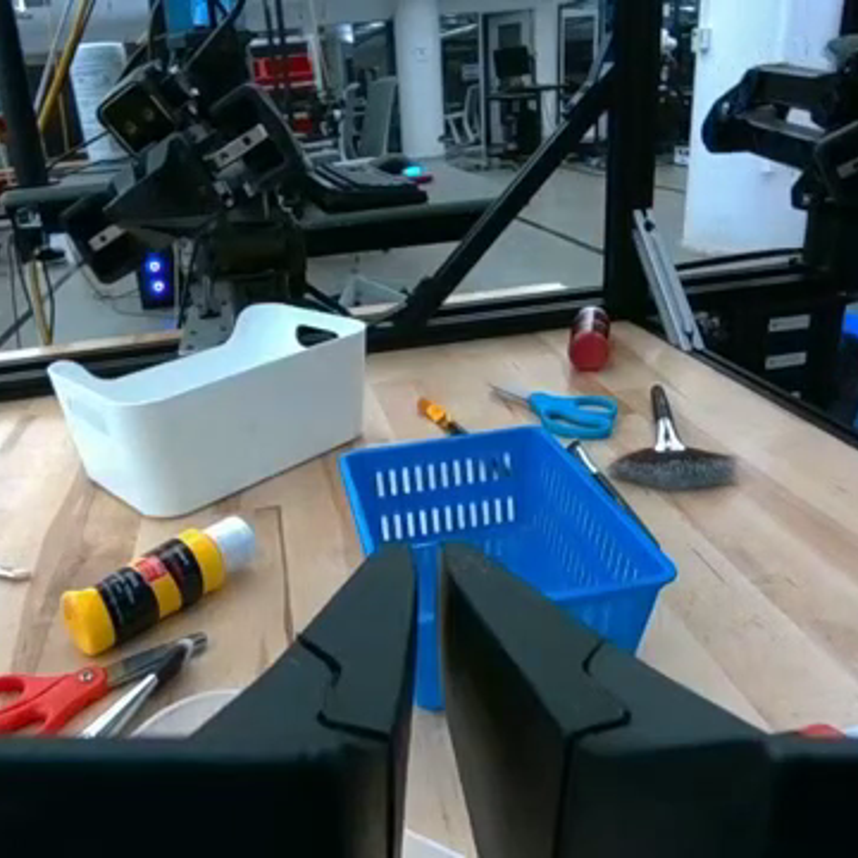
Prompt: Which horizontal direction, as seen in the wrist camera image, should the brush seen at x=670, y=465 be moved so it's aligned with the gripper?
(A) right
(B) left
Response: (B) left

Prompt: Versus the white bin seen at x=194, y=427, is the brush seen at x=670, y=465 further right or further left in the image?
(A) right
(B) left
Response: (A) right

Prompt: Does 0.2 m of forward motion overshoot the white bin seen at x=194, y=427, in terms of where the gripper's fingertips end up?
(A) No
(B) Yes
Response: (A) No

